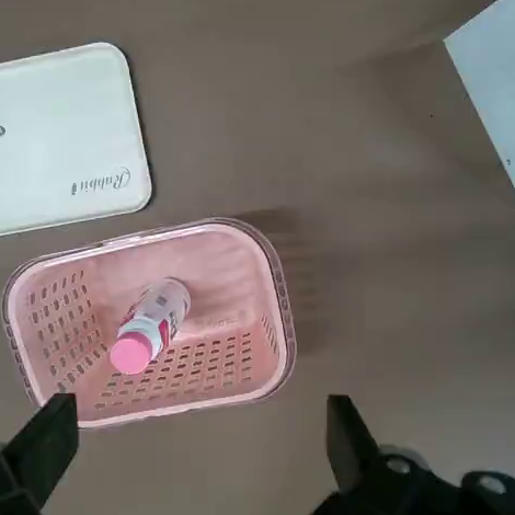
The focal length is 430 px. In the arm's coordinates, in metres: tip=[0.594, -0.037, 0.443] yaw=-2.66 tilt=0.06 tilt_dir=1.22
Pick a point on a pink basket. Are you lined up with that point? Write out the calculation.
Pink basket: pixel (56, 323)
Going straight down, the gripper lands at: (242, 246)
Error right in the image ≈ -0.224 m
Error up in the image ≈ -0.083 m
Image right, in the arm's axes = (cos(yaw), sin(yaw)) = (cos(-2.66), sin(-2.66)) = (-0.886, -0.463)
Image up, in the arm's axes = (-sin(yaw), cos(yaw)) = (0.463, -0.886)
Move = error right · image right + error up · image up = -0.224 · (-0.886, -0.463) + (-0.083) · (0.463, -0.886) = (0.160, 0.177) m
Target = tip + move = (0.594, -0.037) + (0.160, 0.177) = (0.754, 0.140) m
Distance to move = √(0.160² + 0.177²) = 0.239 m
Lined up (within 0.02 m)? 0.239 ≥ 0.02, so no
